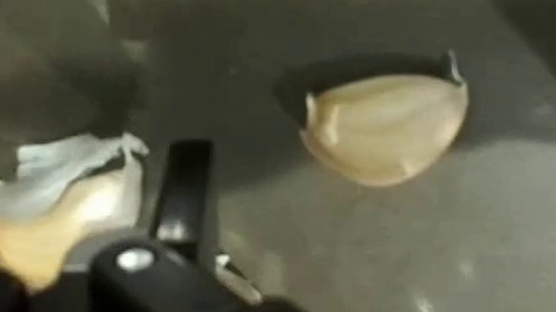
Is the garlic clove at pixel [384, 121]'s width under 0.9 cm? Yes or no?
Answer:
No
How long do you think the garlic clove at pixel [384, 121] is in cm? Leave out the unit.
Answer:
3.1
